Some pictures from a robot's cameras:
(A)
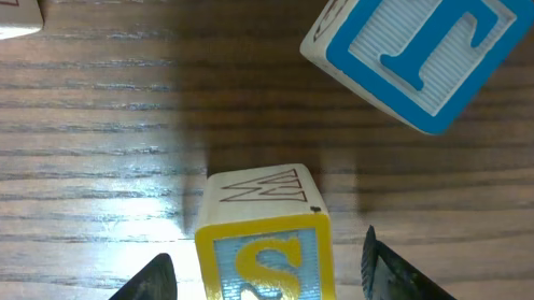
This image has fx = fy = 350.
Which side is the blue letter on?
right
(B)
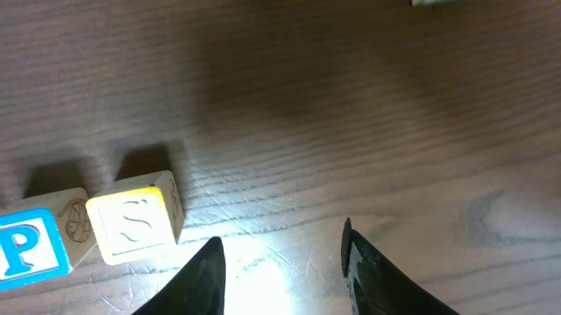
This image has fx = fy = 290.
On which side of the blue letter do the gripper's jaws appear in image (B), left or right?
right
